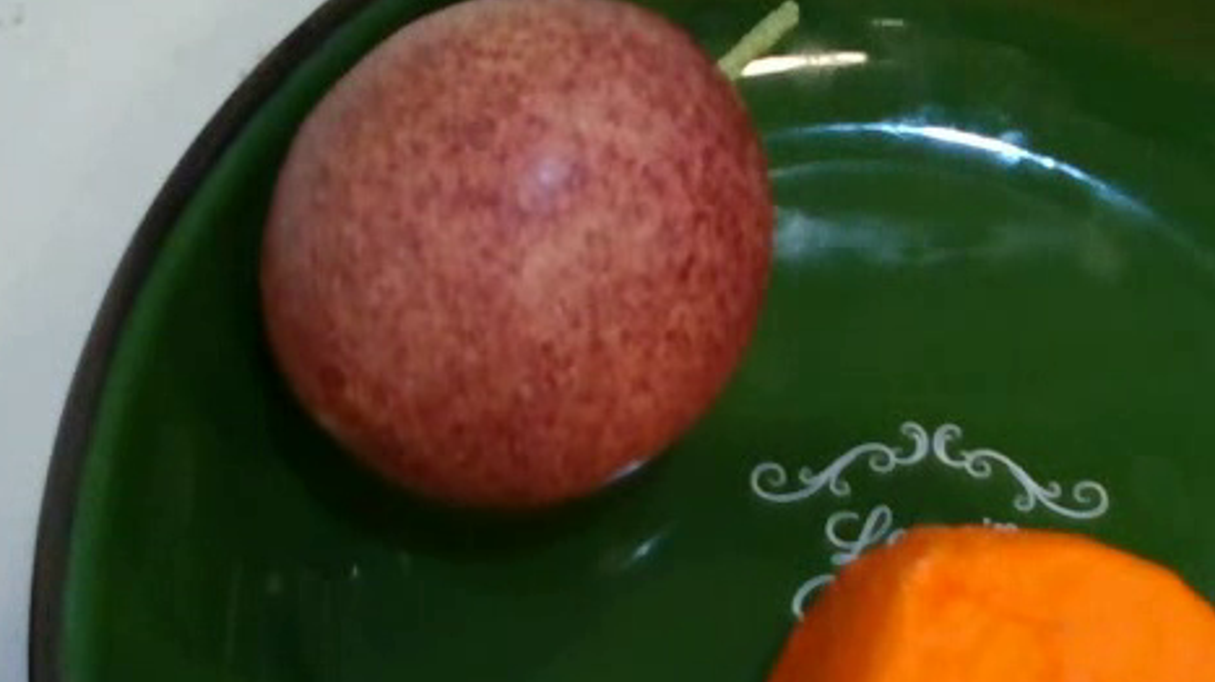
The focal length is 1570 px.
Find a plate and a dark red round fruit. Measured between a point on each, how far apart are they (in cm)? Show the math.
Plate: pixel (1164, 266), depth ~ 24.8 cm
Dark red round fruit: pixel (521, 227), depth ~ 18.1 cm
Difference across the image ~ 9.3 cm
Depth difference = 24.8 - 18.1 = 6.7 cm
Distance = sqrt(difference across the image**2 + depth difference**2) = sqrt(9.3**2 + 6.7**2) = 11.5 cm
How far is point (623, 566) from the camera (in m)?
0.229
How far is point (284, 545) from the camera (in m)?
0.218
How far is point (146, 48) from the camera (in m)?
0.241
